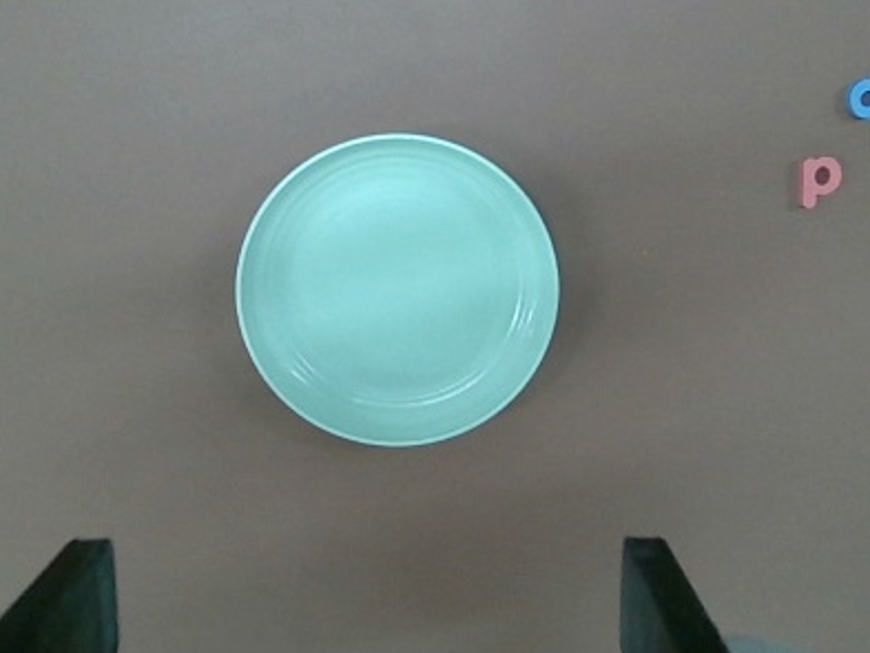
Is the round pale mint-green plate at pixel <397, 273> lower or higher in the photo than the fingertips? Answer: Higher
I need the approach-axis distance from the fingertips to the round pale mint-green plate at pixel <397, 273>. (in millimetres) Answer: Roughly 384 millimetres
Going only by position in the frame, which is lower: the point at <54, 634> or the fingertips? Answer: The point at <54, 634>
